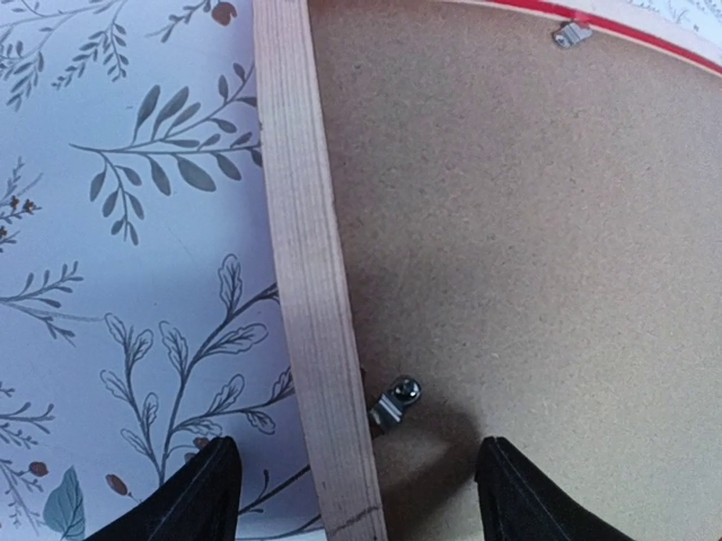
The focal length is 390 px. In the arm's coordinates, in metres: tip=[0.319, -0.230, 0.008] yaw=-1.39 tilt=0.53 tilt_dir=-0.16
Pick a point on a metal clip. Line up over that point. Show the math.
Metal clip: pixel (402, 395)
Spot straight below the gripper: (358, 459)
Error right in the picture ≈ 0.013 m
Error up in the picture ≈ 0.017 m
Picture right, in the arm's axes = (cos(yaw), sin(yaw)) = (cos(-1.39), sin(-1.39)) = (0.180, -0.984)
Picture up, in the arm's axes = (-sin(yaw), cos(yaw)) = (0.984, 0.180)
Move = error right × picture right + error up × picture up = 0.013 × (0.180, -0.984) + 0.017 × (0.984, 0.180) = (0.019, -0.010) m
Target = tip + move = (0.319, -0.230) + (0.019, -0.010) = (0.338, -0.240) m
Length of the move = √(0.019² + (-0.010)²) = 0.021 m
Lined up to begin with (within 0.02 m)? 0.021 ≥ 0.02, so no
